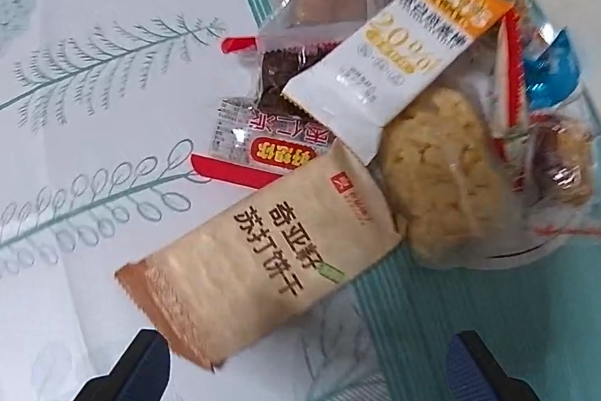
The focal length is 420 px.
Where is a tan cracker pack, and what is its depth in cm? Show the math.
Location: (261, 266)
Edge pixels: (231, 206), (297, 316)
Span in the image = √((297 - 231)² + (316 - 206)²) = 128 px
Physical span ≈ 5.9 cm
Distance from the camera = focal length × physical span / span in the image = 420 × 5.9 / 128 = 19.4 cm
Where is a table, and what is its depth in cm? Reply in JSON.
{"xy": [66, 118], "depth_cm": 20.8}
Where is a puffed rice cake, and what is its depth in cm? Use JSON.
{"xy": [443, 180], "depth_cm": 19.6}
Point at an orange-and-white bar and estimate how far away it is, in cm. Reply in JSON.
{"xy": [402, 56], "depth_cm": 18.5}
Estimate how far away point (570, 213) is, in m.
0.219
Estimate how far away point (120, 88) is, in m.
0.215
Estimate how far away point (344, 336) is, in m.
0.205
